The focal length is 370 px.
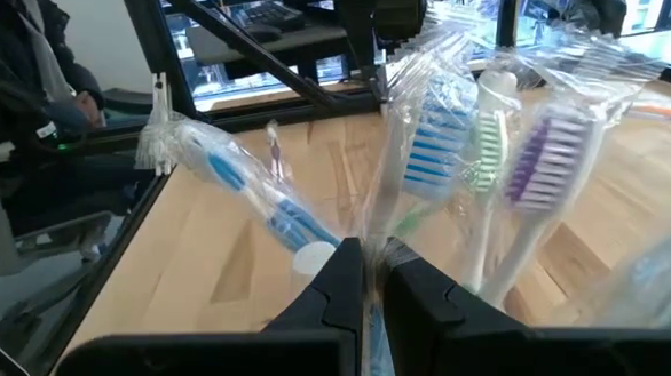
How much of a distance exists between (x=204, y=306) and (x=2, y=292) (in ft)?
6.12

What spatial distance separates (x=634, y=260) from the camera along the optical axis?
27.0 cm

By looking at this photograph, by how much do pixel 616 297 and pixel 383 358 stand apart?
0.768ft

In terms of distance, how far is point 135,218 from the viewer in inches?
16.22

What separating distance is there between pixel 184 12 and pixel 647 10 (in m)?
4.22

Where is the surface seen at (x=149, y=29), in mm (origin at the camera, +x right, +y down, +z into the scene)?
(-253, -217, 501)

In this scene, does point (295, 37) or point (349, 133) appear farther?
point (295, 37)

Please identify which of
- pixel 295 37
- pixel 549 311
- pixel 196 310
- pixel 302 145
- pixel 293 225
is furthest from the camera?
pixel 295 37

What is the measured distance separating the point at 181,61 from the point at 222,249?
1.102 feet

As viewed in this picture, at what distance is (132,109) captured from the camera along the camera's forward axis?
10.006ft

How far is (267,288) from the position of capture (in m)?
0.30

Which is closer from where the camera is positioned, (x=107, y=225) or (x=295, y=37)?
(x=295, y=37)

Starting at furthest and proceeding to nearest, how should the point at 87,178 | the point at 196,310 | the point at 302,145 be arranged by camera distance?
the point at 87,178
the point at 302,145
the point at 196,310

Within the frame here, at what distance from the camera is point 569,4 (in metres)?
2.60

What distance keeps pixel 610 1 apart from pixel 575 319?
2.96 m

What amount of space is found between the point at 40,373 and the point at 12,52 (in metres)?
1.04

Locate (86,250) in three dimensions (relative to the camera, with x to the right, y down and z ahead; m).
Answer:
(-0.785, 0.198, 1.162)

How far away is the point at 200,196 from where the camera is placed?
1.429 ft

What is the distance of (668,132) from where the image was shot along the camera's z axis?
417 millimetres

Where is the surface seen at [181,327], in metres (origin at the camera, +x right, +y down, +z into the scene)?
(-0.115, 0.104, 0.275)

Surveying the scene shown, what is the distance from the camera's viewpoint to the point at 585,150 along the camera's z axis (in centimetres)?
10.9

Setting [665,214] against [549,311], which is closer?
[549,311]

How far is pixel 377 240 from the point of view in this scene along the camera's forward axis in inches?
3.85
